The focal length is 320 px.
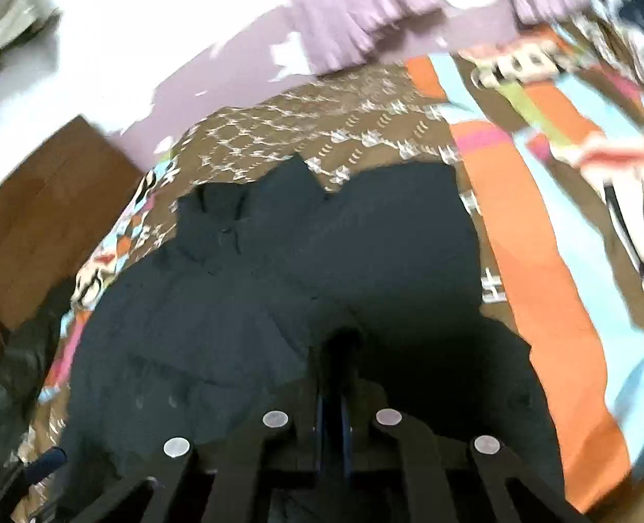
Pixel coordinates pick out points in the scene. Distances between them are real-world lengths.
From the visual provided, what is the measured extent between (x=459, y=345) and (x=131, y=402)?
336mm

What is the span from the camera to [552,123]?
436 mm

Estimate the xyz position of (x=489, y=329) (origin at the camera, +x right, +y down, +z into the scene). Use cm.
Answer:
(11.0, 4.4, 18.5)

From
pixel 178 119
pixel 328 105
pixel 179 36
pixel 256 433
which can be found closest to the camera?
pixel 256 433

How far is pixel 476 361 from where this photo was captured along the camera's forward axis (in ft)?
0.570

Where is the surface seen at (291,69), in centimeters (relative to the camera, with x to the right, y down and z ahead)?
(-11.1, -68.7, 98.4)

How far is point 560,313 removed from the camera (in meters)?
0.199

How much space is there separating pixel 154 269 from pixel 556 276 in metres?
0.498

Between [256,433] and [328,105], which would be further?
[328,105]

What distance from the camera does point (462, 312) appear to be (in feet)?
0.662

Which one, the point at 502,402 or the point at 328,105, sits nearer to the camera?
the point at 502,402

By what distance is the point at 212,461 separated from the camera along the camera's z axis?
65 millimetres

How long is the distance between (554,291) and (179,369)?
1.195ft

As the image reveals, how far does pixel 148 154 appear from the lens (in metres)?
1.277

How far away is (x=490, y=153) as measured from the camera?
1.076ft

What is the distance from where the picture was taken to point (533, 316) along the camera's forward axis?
0.677ft

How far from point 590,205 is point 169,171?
3.319ft

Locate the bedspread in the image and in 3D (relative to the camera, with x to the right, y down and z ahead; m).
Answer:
(565, 247), at (0.224, -0.016, 0.230)
